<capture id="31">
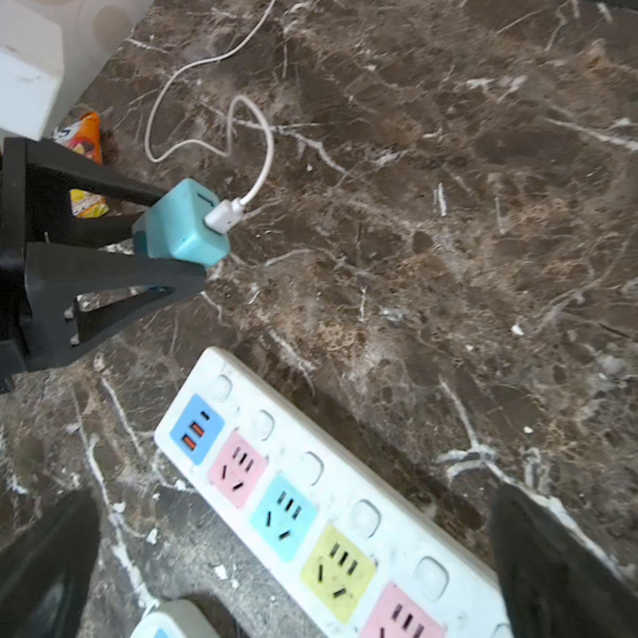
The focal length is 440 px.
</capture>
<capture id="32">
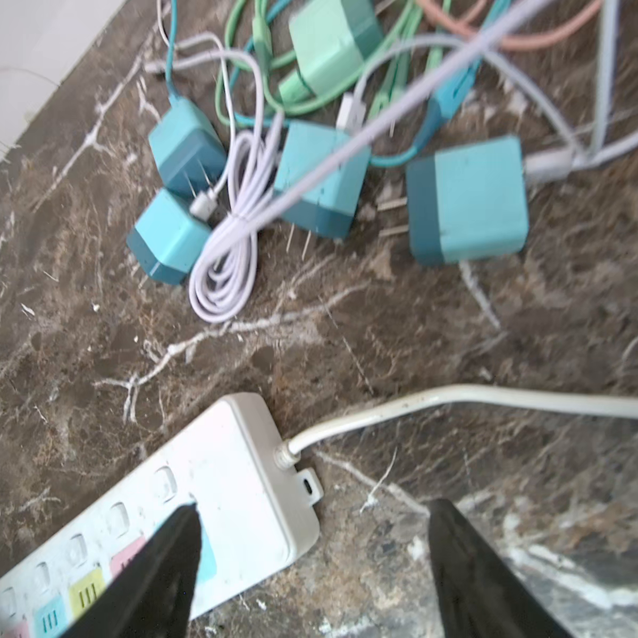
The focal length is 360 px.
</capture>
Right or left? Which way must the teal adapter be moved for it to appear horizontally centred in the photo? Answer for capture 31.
Right.

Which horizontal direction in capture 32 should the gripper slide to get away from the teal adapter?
Left.

